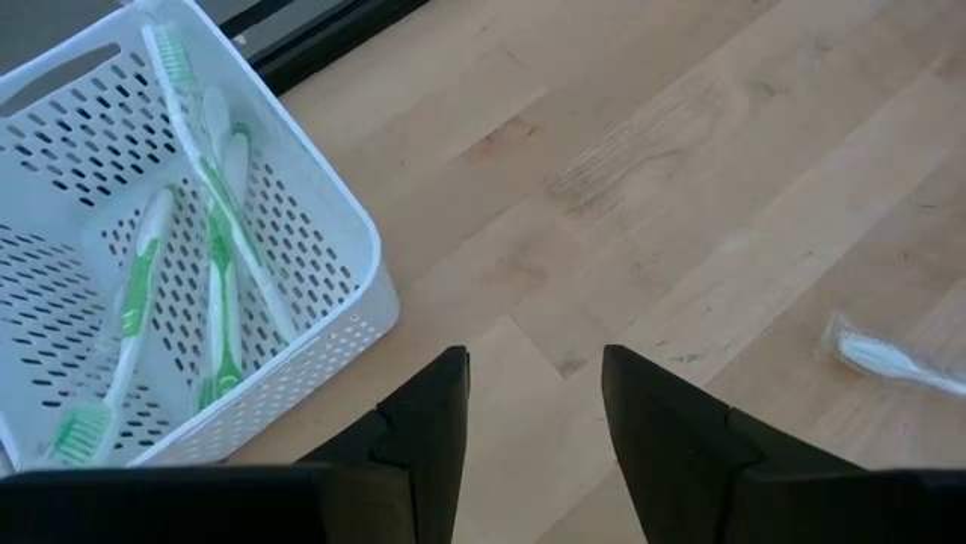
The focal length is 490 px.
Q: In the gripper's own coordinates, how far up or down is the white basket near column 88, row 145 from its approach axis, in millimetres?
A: 33 mm up
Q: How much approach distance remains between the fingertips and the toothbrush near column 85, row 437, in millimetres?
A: ~44 mm
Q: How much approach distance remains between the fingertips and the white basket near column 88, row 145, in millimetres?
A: ~171 mm
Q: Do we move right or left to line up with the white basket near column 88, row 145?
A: left
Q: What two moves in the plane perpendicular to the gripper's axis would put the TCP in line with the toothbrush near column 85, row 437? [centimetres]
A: 15.3 cm to the left, 5.6 cm down
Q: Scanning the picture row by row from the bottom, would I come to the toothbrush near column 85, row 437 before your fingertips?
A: yes
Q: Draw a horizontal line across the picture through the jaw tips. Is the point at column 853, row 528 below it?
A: yes
